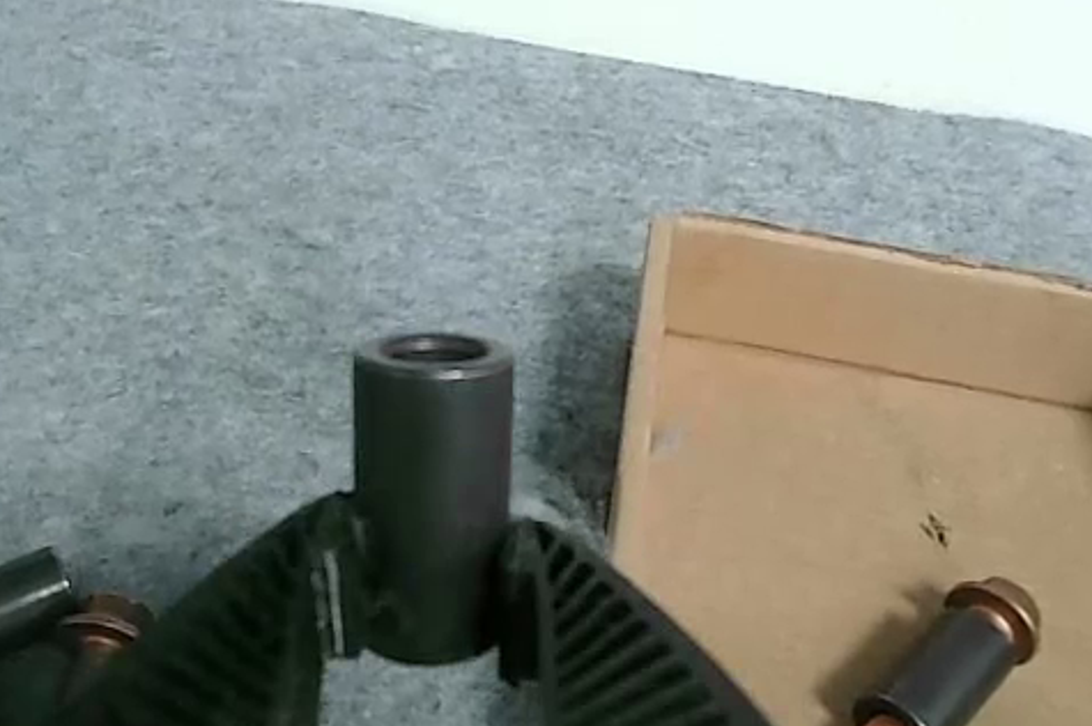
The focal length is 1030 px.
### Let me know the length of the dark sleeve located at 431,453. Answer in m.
0.040 meters

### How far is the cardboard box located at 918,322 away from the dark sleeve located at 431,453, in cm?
21.7 centimeters

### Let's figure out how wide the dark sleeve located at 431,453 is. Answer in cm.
1.9 centimeters

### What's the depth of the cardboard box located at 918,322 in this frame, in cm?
29.3 centimeters

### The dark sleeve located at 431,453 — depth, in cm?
12.0 centimeters

